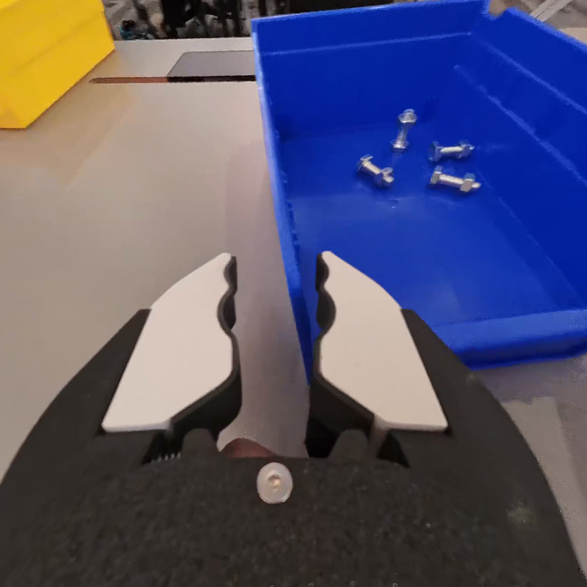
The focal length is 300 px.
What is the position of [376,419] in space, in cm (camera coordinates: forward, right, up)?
(6.5, 1.7, -2.6)

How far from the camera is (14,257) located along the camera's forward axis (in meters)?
0.234

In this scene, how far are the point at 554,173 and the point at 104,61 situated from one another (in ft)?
2.058

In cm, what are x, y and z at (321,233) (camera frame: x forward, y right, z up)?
(24.5, 2.2, 5.1)

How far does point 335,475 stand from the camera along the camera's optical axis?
52 mm

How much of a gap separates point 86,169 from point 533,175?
1.348ft

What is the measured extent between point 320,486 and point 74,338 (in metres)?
0.212

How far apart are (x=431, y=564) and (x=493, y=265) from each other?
0.230m

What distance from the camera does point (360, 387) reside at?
7.1 cm

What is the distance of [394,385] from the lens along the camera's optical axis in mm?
72

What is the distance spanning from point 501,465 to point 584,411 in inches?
6.64

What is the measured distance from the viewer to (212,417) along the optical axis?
0.231 feet

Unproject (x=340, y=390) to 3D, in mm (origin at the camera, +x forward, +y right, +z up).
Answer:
(70, 10, -22)

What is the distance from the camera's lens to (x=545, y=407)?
0.175 meters

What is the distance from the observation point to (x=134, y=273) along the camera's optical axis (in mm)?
225

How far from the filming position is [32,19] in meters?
0.324

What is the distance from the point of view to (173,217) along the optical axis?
25.8cm

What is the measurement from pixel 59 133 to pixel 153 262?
0.266 m
